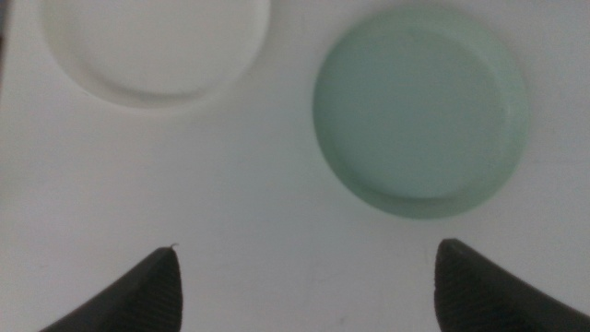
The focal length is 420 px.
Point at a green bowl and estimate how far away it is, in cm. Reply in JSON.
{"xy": [419, 110], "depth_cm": 36.8}
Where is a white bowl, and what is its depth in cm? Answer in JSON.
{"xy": [151, 46], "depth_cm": 35.5}
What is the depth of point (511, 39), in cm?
38.2
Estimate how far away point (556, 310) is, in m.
0.079
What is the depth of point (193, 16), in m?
0.364
